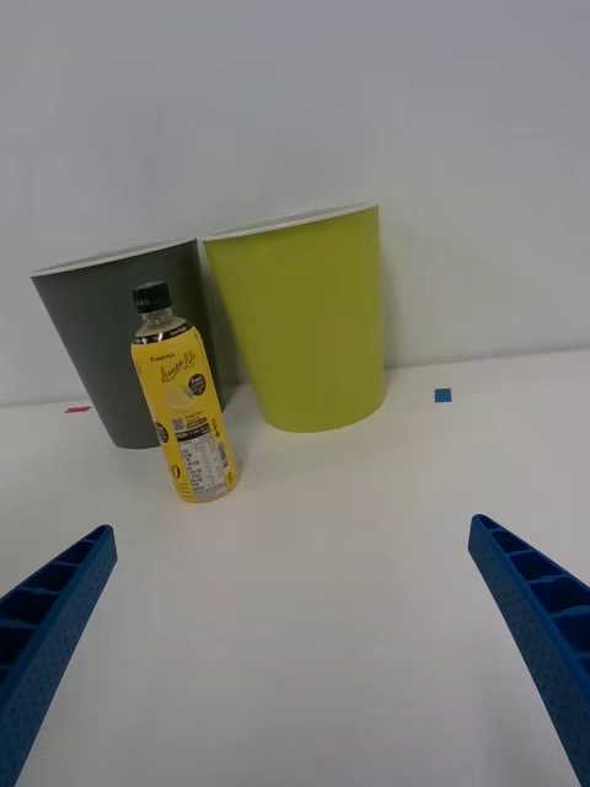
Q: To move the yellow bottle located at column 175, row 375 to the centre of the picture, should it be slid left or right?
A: Right.
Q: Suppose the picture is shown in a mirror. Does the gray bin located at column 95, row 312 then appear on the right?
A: Yes.
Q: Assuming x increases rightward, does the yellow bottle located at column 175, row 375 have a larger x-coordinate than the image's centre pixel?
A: No.
